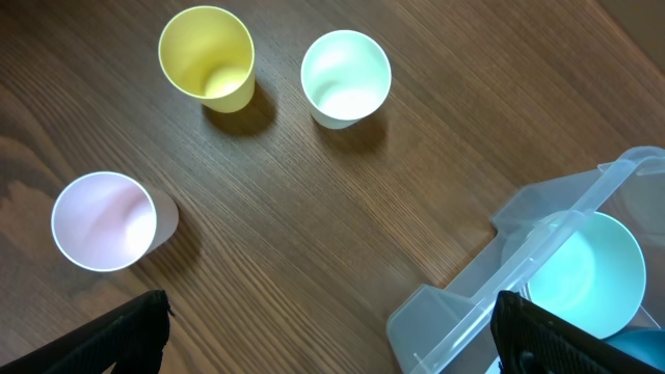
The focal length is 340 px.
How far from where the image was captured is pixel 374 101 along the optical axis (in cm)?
29.2

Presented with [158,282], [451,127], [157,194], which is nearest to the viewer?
[157,194]

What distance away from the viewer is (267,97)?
359 mm

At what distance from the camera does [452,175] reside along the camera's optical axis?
1.230ft

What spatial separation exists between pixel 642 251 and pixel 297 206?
0.341 meters

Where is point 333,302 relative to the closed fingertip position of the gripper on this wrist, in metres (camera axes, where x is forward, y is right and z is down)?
(0.259, 0.001, 0.087)

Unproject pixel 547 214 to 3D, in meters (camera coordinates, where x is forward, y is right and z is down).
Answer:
(0.304, 0.194, 0.025)

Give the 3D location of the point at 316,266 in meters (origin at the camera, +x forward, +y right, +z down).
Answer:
(0.354, -0.018, 0.083)

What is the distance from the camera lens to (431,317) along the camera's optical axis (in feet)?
1.048

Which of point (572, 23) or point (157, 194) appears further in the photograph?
point (572, 23)

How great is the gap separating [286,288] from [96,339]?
29.3cm

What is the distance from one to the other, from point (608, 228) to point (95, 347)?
40.4 cm

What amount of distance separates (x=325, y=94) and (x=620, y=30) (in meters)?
0.371

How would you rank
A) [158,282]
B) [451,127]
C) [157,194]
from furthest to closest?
[451,127]
[158,282]
[157,194]

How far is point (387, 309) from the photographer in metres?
0.359

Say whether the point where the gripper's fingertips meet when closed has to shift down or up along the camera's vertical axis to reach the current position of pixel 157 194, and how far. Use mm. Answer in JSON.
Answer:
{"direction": "up", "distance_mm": 27}

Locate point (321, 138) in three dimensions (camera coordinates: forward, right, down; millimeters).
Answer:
(362, -13, -52)

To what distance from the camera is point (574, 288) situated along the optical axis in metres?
0.354

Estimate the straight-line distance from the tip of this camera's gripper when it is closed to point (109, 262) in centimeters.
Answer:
24.9

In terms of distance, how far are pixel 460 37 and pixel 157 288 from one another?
1.399ft

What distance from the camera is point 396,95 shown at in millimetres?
373

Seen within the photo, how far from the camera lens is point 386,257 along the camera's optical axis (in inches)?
14.27

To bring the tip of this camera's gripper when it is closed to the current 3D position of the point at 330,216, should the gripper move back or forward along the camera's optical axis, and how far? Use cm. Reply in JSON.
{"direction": "forward", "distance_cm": 26.4}

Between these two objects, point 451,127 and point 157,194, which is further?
point 451,127

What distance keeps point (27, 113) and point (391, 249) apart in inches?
15.58

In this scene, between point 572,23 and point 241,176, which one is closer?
point 241,176

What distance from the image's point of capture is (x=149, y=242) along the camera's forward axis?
26.0 centimetres
